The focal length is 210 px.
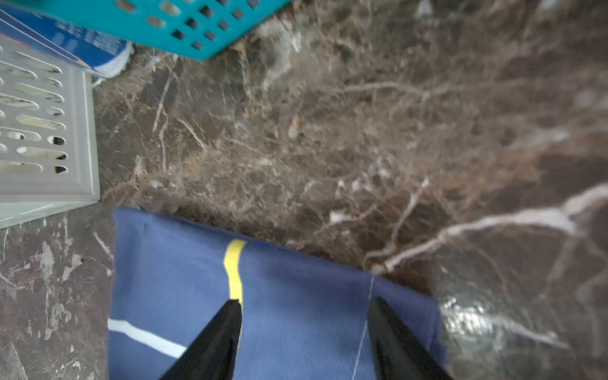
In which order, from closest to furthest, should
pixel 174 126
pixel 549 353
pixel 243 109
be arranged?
pixel 549 353
pixel 243 109
pixel 174 126

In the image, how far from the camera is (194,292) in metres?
0.147

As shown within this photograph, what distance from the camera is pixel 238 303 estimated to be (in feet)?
0.305

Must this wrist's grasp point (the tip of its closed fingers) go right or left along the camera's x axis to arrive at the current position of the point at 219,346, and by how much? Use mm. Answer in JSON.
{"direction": "left", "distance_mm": 28}

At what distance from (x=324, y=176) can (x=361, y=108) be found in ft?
0.130

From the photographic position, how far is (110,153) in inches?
7.85

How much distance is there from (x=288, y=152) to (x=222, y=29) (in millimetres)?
79

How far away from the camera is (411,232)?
10.6cm

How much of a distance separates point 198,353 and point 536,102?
154 millimetres

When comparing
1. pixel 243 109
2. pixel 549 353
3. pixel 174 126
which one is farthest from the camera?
pixel 174 126

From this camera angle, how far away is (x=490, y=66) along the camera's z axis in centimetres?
9.4

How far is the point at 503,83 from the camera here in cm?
9.3

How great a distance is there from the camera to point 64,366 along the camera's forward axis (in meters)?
0.228

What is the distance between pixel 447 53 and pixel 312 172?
0.084 m

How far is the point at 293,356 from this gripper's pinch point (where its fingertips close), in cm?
3.9

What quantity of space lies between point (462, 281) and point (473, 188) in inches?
1.57

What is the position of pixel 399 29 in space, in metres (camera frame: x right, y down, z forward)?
(0.050, -0.076, 0.108)

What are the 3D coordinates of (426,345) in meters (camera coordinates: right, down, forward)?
(0.059, 0.069, 0.101)

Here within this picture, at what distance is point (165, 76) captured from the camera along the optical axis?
0.173m

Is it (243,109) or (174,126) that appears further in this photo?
(174,126)

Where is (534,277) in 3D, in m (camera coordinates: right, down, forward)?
(0.097, 0.034, 0.089)

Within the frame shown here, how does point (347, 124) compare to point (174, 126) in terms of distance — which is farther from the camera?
point (174, 126)

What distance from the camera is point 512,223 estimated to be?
0.300 ft

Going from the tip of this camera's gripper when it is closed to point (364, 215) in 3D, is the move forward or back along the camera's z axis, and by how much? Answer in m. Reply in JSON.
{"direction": "forward", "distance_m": 0.019}

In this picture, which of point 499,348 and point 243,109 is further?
point 243,109

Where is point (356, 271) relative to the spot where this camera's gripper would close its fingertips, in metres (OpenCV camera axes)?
(0.028, -0.011, 0.017)

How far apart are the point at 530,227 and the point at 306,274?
10.1 cm
